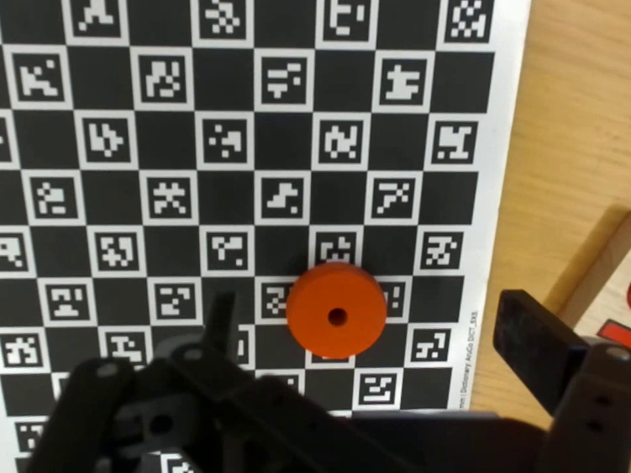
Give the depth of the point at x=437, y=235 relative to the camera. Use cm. about 18.3 centimetres
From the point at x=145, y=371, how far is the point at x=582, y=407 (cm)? about 9.2 centimetres
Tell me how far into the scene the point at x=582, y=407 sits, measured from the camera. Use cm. about 9.3 centimetres
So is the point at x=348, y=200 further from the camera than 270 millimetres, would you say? no
